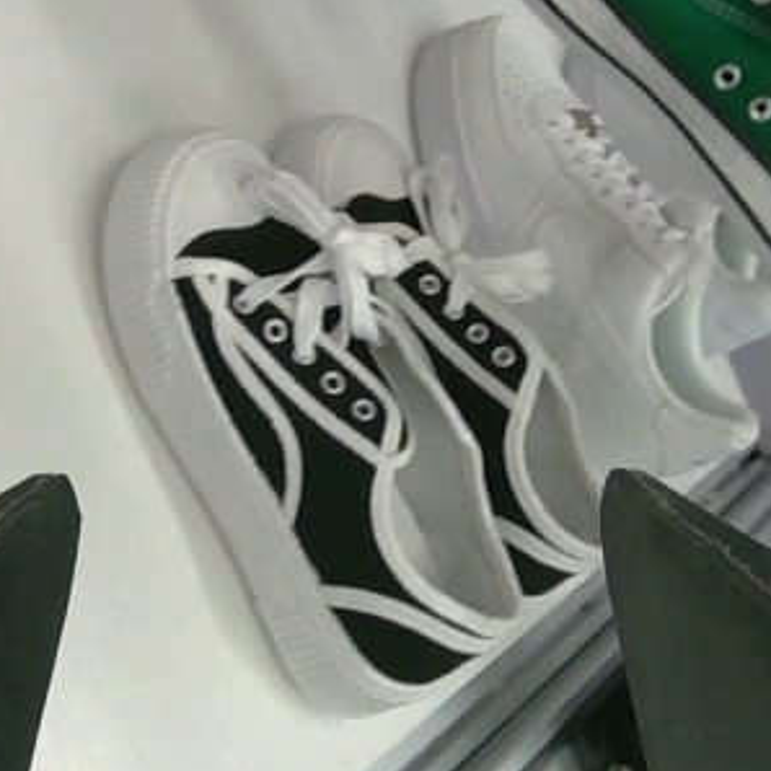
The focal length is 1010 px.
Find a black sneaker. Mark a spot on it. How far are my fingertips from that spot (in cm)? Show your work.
Where the fingertips would meet: at (335, 499), depth ≈ 14.9 cm
Black sneaker: at (301, 407), depth ≈ 37.3 cm
Forward = object depth - fingertip depth = 37.3 - 14.9 = 22.4 cm
Right of the fingertips ≈ -1.1 cm
Down from the fingertips ≈ -0.5 cm
Distance = √(forward² + right² + down²) = √(22.4² + (-1.1)² + (-0.5)²) = 22.4 cm
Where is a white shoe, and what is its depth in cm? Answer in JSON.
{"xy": [663, 407], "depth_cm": 50.0}
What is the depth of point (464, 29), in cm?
58.2
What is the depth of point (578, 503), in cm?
44.2
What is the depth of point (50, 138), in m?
0.404
